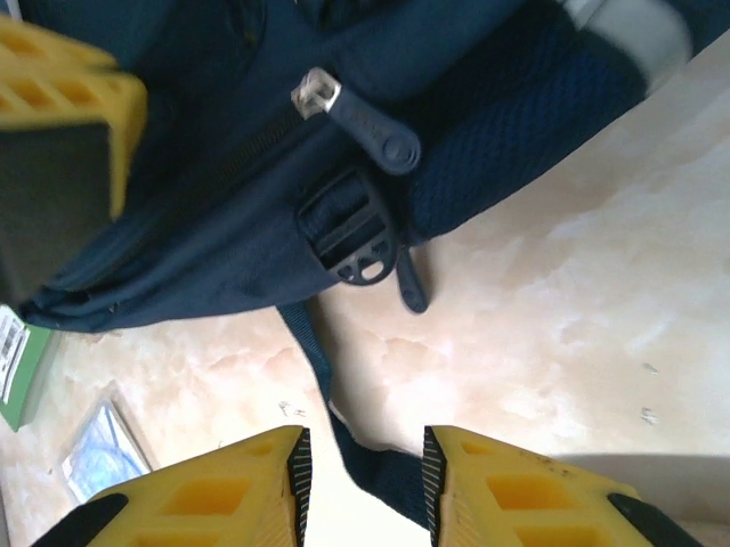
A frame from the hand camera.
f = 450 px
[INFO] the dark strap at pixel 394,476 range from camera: 18.6 cm.
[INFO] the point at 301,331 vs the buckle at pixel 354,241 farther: The point at 301,331.
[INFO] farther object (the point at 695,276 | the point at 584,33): The point at 695,276.
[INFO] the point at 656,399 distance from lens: 15.3 cm.
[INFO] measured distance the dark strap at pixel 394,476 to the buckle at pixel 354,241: 10.4 cm.
